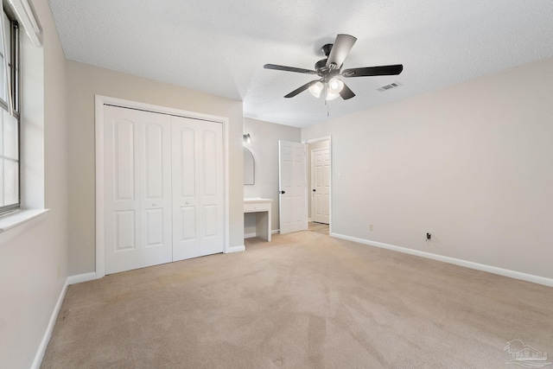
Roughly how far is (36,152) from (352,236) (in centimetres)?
441

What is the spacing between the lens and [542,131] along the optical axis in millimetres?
2518

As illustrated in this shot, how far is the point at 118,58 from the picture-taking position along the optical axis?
247 centimetres

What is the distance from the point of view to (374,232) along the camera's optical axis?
4.06m

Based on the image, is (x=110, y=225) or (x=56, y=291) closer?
(x=56, y=291)

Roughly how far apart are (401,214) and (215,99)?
348cm

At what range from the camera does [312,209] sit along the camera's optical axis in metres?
6.75

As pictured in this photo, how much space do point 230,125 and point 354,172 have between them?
2.48m

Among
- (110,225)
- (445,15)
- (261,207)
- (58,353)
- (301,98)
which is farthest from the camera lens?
(261,207)

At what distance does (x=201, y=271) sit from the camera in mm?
2822

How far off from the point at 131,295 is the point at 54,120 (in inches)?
67.2

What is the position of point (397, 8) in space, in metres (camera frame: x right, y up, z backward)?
(0.94, 1.37, -1.76)

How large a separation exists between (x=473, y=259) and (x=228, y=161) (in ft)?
12.0

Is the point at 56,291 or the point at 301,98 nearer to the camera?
the point at 56,291

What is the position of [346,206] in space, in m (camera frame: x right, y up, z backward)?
(1.40, -0.45, -4.52)

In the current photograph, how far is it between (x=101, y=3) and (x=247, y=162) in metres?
3.18

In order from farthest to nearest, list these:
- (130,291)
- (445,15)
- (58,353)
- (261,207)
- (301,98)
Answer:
(261,207), (301,98), (130,291), (445,15), (58,353)

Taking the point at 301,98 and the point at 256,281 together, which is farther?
the point at 301,98

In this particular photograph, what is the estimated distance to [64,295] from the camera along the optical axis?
217 centimetres

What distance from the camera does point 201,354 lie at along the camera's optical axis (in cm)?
145

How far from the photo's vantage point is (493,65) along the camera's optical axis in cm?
263

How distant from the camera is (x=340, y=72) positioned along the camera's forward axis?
92.5 inches

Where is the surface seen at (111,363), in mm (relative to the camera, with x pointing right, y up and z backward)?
(-1001, -1088, -1382)
